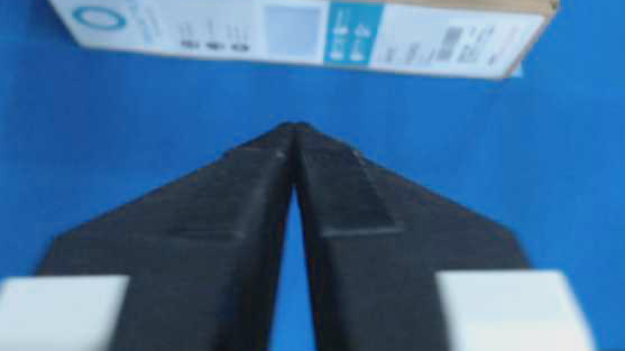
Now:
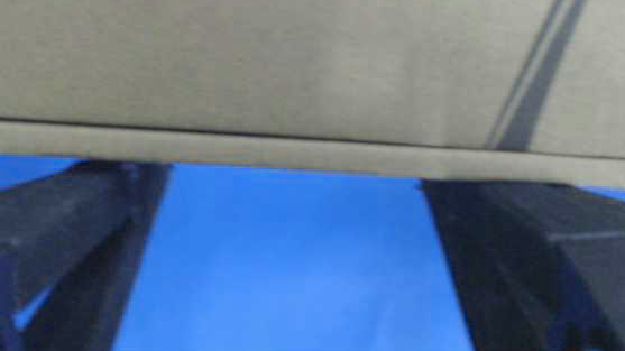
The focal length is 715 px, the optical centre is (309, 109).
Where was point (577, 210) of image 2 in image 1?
on the gripper
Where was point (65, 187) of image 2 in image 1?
on the gripper
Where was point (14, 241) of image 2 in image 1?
on the gripper
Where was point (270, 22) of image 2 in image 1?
out of view
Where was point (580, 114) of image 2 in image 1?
out of view
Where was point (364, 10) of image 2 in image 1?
out of view
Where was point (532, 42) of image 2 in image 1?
out of view
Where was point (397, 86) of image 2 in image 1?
out of view
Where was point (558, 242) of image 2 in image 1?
on the gripper
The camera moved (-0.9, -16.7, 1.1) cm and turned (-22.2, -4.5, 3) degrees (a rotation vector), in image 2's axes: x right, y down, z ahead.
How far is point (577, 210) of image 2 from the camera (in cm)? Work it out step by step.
Same point in image 1: it moves with the camera, so can't triangulate
Estimated depth ≈ 10.4 cm
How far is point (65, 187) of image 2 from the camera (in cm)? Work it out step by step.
Same point in image 1: it moves with the camera, so can't triangulate
Estimated depth ≈ 11.6 cm
